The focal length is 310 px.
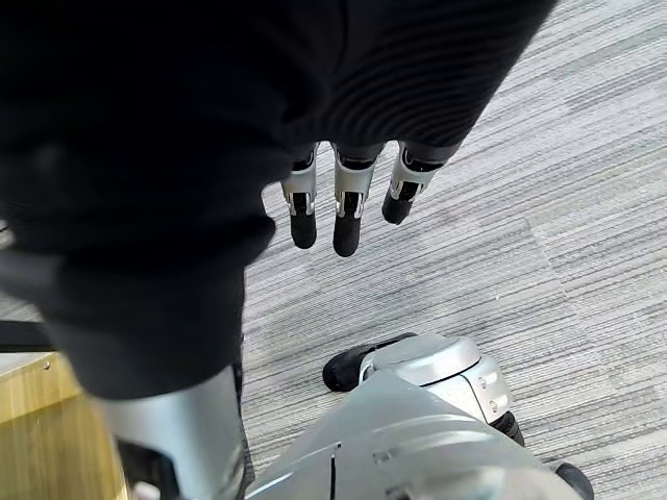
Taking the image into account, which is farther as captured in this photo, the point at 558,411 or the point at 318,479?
the point at 558,411

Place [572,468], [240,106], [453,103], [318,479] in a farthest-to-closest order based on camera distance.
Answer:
[572,468] > [318,479] > [453,103] > [240,106]

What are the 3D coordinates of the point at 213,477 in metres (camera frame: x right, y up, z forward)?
(-0.022, -0.043, 0.063)

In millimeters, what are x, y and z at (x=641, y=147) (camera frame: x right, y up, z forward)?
(494, 178, 479)

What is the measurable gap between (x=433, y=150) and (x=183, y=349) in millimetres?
94

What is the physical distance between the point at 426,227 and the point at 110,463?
535mm

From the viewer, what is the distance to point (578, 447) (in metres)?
0.438

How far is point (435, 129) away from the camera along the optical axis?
7.9 cm

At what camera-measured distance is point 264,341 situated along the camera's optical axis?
22.93 inches

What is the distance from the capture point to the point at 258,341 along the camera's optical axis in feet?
1.920

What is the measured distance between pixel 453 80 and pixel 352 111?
0.021 m

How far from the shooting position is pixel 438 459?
12.5cm

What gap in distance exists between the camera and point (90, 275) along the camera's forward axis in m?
0.042

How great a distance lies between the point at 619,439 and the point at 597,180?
1.249 ft

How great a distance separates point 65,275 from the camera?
0.042 metres

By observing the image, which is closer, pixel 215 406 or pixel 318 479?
pixel 215 406

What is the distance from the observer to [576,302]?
468 millimetres

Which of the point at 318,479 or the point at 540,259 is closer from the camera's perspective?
the point at 318,479

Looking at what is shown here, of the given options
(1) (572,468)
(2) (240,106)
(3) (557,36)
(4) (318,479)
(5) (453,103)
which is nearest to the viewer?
(2) (240,106)

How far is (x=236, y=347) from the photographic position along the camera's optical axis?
6.3 cm

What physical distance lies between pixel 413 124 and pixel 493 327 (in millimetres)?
500

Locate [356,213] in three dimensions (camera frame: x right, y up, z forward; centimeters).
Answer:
(1.8, 2.7, 17.2)

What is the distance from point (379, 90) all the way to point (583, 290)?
561 millimetres
